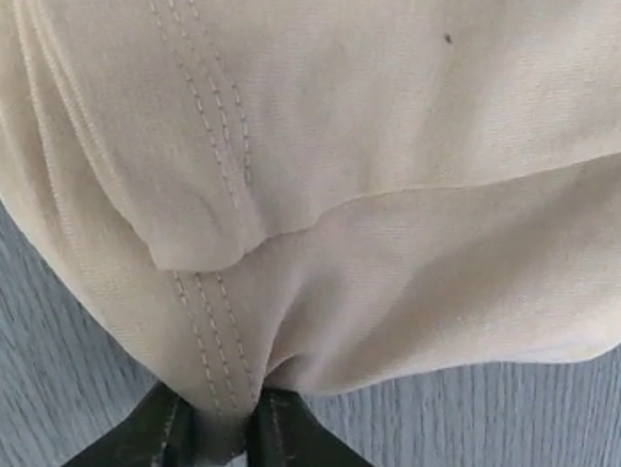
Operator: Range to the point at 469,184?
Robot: Approximately 13.5 centimetres
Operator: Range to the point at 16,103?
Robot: Approximately 10.7 centimetres
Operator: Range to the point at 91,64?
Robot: Approximately 10.5 centimetres
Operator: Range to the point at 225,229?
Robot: Approximately 11.7 centimetres
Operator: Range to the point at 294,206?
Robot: Approximately 12.4 centimetres
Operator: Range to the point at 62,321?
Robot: Approximately 13.4 centimetres
